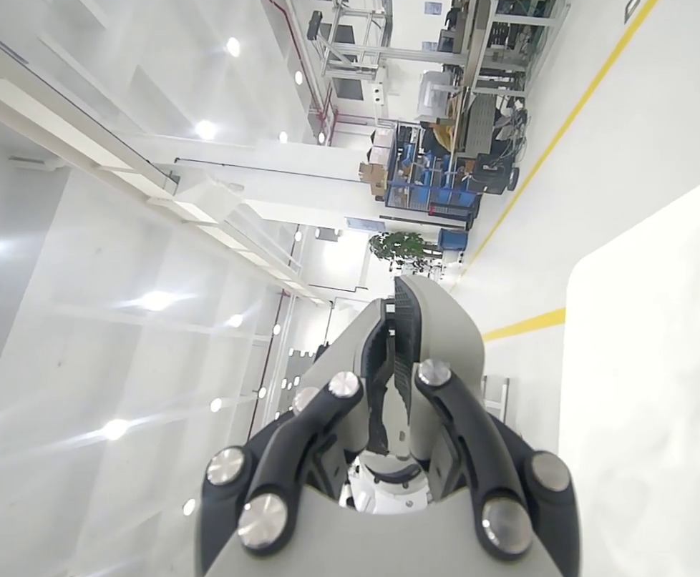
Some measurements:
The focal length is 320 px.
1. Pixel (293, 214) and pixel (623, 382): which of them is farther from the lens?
Pixel (293, 214).
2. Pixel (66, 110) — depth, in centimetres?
About 403 cm.
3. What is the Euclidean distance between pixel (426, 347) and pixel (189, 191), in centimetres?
About 622 cm.
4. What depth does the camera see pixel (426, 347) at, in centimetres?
About 10 cm.
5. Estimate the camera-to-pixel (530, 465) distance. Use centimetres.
About 7 cm.
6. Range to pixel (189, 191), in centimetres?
About 555 cm.
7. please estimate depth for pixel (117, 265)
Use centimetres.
About 491 cm.
